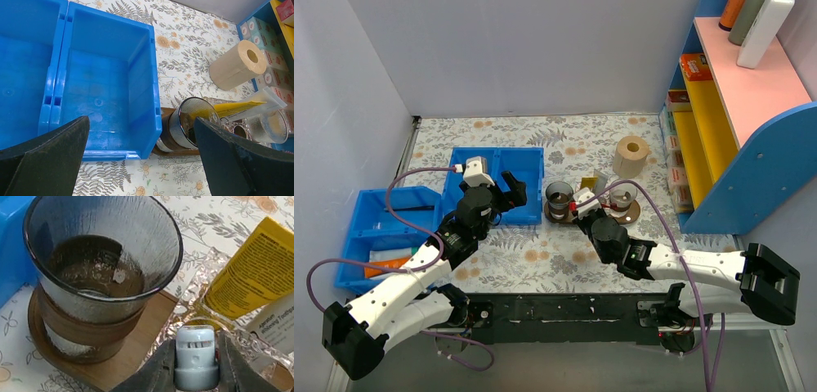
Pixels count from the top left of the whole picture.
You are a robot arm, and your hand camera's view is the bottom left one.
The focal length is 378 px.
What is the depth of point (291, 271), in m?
0.197
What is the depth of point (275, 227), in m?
0.180
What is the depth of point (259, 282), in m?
0.208
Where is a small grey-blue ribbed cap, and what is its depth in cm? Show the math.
Pixel: (198, 356)
Edges: (197, 325), (197, 391)
Size in the image = 391 - 325 = 66 px
Real size: about 2.3 cm
Distance = focal length * real size / size in the image = 378 * 2.3 / 66 = 13.2 cm
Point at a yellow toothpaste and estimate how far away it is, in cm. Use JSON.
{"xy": [270, 269], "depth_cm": 19.9}
